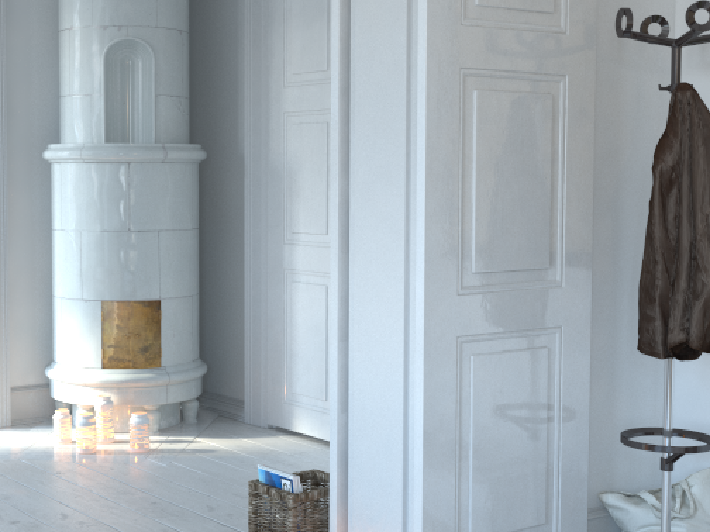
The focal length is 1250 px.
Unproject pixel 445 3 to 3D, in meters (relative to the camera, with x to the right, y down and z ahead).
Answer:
(0.23, -0.69, 3.30)

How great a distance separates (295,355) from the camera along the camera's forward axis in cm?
572

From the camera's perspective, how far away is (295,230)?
5682mm

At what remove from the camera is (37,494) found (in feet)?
15.1

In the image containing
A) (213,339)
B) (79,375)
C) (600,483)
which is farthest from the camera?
(213,339)

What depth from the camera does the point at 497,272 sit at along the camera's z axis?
3.50m

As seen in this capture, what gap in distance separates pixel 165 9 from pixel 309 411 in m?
1.95

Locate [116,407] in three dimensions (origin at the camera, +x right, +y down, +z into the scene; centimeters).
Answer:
(-111, 66, 573)

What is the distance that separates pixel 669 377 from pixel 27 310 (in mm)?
3394

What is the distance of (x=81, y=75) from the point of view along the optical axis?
18.4 ft

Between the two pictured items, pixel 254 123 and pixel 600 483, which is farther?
pixel 254 123

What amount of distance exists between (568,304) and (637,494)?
670mm

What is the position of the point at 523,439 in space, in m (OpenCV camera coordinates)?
(0.47, 0.49, 3.59)

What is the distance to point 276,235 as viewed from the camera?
579 centimetres

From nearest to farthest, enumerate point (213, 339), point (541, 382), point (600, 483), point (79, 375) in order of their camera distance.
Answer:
1. point (541, 382)
2. point (600, 483)
3. point (79, 375)
4. point (213, 339)

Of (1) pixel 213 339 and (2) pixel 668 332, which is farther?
(1) pixel 213 339

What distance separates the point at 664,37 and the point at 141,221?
280 centimetres

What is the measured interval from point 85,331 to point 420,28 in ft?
9.47

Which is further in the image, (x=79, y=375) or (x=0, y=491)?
(x=79, y=375)

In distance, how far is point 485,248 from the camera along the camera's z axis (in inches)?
136

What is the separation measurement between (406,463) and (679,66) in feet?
4.33

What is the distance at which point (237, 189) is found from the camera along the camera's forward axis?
6.11 m

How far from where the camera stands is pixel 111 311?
5.61 metres
